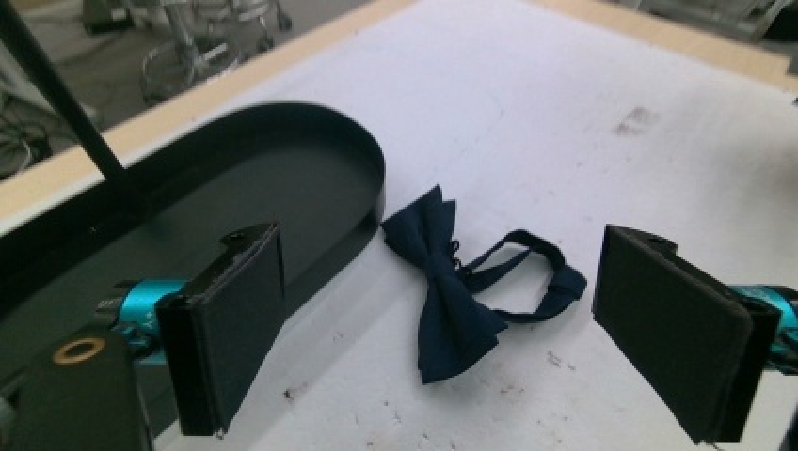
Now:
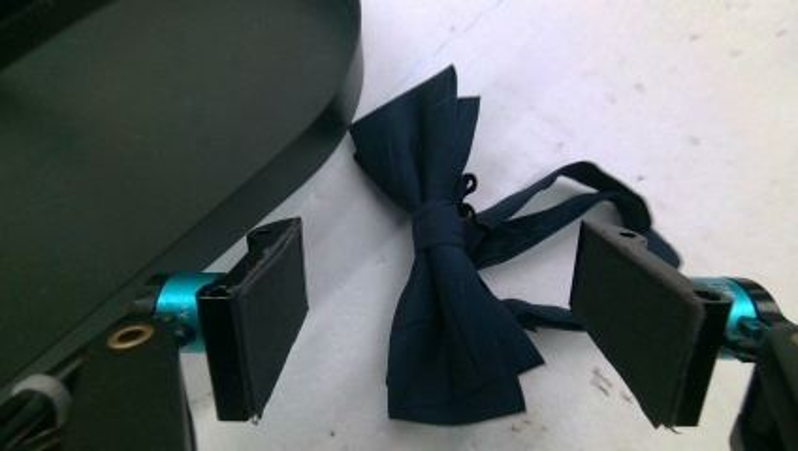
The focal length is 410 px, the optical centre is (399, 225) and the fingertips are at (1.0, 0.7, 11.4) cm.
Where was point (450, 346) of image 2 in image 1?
[455, 326]
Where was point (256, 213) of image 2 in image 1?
[323, 279]
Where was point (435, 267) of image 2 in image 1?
[441, 287]
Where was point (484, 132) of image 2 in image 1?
[461, 223]
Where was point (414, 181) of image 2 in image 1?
[423, 245]
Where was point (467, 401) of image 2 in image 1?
[464, 355]
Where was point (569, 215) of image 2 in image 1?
[515, 262]
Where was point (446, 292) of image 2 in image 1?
[450, 300]
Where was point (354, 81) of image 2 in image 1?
[382, 199]
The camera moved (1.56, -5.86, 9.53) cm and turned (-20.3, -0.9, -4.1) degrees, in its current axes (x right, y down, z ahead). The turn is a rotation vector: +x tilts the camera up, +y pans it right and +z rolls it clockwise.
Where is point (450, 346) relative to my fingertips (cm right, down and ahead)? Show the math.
Match in image 1: (455, 326)
Lens distortion: small
With the camera's turn undone = (455, 326) rotated by (20.3, 0.9, 4.1) degrees = (458, 183)
Disparity in y = 183 − 346 = -163 px
Pixels from centre = 183 − 225 = -42 px
Depth = (focal length × move down − pixels from centre × move ahead) ÷ disparity = (410 × (-5.86) − (-42) × 9.53) ÷ (-163) = (-2402.6 − (-400.26)) ÷ (-163) = -2002.34 ÷ (-163) = 12.3 cm
Right of the camera = (x − centre x) × depth ÷ focal length = (450 − 399) × 12.3 ÷ 410 = 1.5 cm
Down from the camera = (y − centre y) × depth ÷ focal length = (346 − 225) × 12.3 ÷ 410 = 3.6 cm
From the fingertips = (right, down, depth) − fingertips = (1.5, 3.6, 12.3) − (1.0, 0.7, 11.4) = (0.5, 2.9, 0.9) cm
Between the fingers? no
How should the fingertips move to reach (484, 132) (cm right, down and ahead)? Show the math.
Match in image 1: (461, 223)
Lens distortion: small
With the camera's turn undone = (461, 223) rotated by (20.3, 0.9, 4.1) degrees = (477, 76)
Disparity in y = 76 − 132 = -56 px
Pixels from centre = 76 − 225 = -149 px
Depth = (focal length × move down − pixels from centre × move ahead) ÷ disparity = (410 × (-5.86) − (-149) × 9.53) ÷ (-56) = (-2402.6 − (-1419.97)) ÷ (-56) = -982.63 ÷ (-56) = 17.5 cm
Right of the camera = (x − centre x) × depth ÷ focal length = (484 − 399) × 17.5 ÷ 410 = 3.6 cm
Down from the camera = (y − centre y) × depth ÷ focal length = (132 − 225) × 17.5 ÷ 410 = -4.0 cm
From the fingertips = (right, down, depth) − fingertips = (3.6, -4.0, 17.5) − (1.0, 0.7, 11.4) = (2.6, -4.7, 6.1) cm
Between the fingers? no
